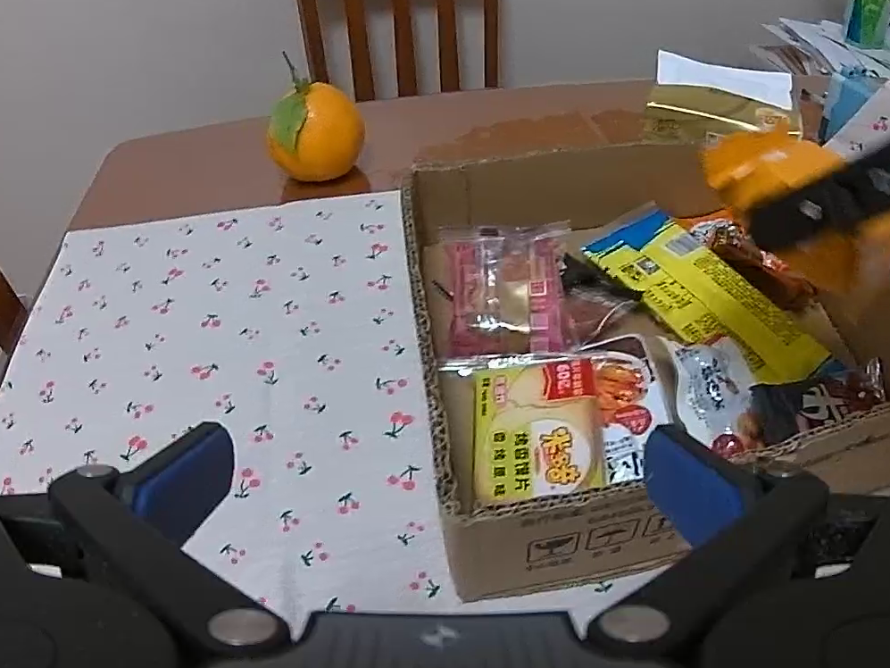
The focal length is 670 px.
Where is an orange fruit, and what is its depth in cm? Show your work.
Location: (314, 126)
Edge pixels: (304, 180), (327, 83)
Size in pixels = √((327 − 304)² + (180 − 83)²) = 100 px
True size ≈ 8.2 cm
Depth = focal length × true size ÷ size in pixels = 670 × 8.2 ÷ 100 = 54.9 cm
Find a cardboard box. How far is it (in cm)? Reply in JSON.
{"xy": [553, 541], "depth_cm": 23.6}
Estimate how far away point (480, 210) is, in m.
0.438
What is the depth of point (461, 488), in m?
0.295
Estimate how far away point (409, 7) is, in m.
1.177
